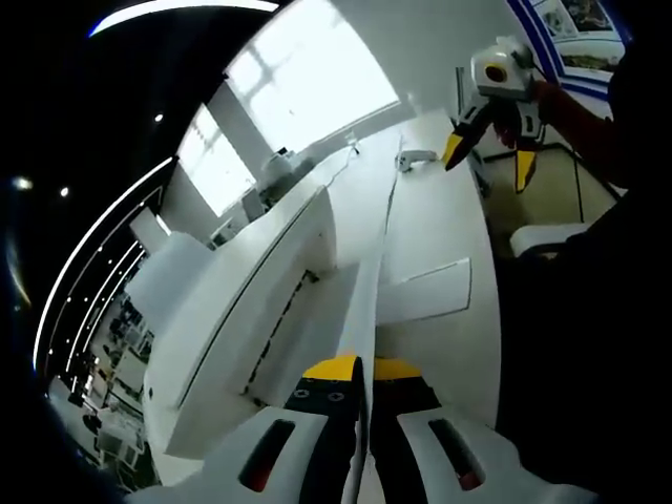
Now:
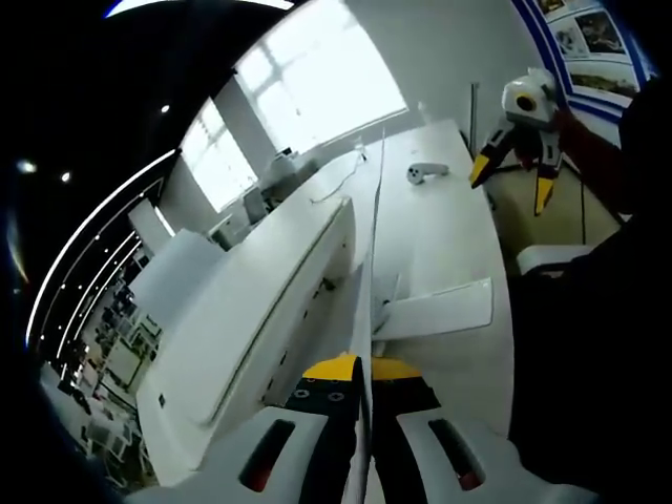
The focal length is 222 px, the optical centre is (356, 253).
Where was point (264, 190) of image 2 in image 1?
[262, 191]
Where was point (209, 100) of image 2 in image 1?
[202, 106]
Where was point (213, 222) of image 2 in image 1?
[214, 226]
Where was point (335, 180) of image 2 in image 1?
[328, 175]
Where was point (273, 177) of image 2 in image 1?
[270, 178]
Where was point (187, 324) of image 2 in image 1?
[176, 320]
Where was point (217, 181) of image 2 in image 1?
[216, 185]
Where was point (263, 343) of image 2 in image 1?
[231, 329]
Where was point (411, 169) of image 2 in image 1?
[397, 157]
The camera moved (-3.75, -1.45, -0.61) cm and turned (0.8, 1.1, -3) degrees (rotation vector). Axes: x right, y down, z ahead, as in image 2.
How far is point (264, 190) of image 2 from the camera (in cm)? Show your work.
In image 1: (262, 191)
Lens distortion: too large to triangulate
Depth ≈ 250.3 cm
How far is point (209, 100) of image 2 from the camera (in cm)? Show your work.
In image 1: (202, 106)
Lens distortion: too large to triangulate
Depth ≈ 223.6 cm
